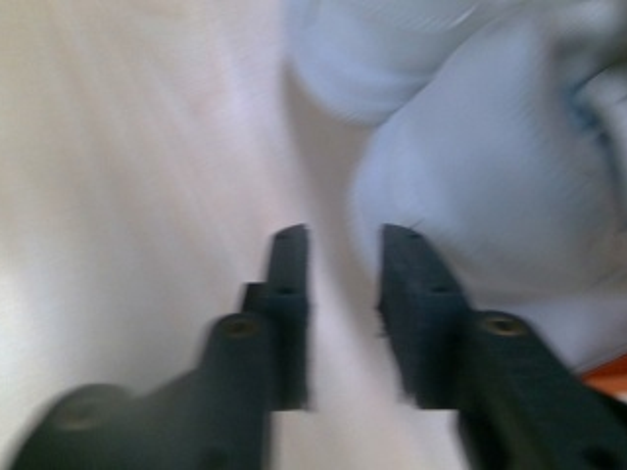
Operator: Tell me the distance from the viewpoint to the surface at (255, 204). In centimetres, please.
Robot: 19.5
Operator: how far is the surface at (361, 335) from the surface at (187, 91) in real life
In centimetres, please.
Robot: 14.0
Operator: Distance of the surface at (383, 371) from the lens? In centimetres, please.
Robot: 18.7
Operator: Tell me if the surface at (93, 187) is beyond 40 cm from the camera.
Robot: no
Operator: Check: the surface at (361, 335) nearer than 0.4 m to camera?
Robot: yes
